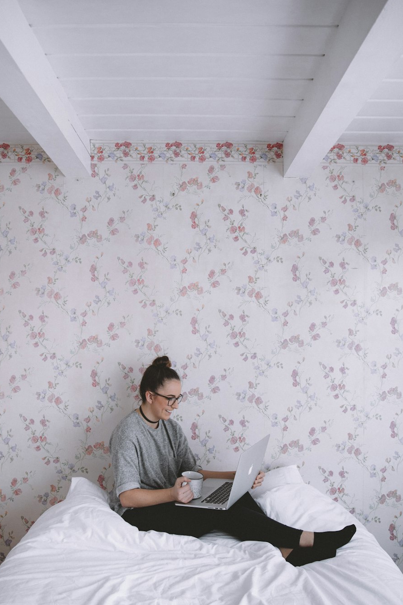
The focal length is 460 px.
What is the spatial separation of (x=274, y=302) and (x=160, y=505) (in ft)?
4.08

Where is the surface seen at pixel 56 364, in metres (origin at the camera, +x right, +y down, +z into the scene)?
(-0.82, 0.35, 2.60)

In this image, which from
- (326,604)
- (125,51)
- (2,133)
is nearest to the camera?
(326,604)

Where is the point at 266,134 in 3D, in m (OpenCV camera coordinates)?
(0.36, -0.94, 2.60)

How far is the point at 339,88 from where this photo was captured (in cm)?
168

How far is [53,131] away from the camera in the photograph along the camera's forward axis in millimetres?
2073

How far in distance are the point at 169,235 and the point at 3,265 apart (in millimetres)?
969

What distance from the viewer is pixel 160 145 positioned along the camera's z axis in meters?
2.69

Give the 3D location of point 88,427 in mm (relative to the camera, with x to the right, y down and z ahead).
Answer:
(-639, 710, 2585)

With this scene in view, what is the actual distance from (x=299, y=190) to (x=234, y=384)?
119 centimetres

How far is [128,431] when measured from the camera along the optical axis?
2.18 metres

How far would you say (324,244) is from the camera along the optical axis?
2677 millimetres

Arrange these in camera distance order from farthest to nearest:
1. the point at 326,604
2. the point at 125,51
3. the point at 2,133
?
the point at 2,133 → the point at 125,51 → the point at 326,604

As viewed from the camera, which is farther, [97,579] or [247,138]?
[247,138]

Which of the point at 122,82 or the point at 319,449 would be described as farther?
the point at 319,449

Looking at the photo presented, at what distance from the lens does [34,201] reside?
267 centimetres

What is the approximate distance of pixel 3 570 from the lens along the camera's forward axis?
1.57 meters

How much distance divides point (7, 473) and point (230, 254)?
1.77 m

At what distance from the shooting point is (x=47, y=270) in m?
2.64

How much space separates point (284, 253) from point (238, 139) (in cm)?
71

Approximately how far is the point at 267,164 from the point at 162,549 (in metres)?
2.07

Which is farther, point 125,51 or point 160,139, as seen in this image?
point 160,139

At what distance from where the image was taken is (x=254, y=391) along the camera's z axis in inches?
103
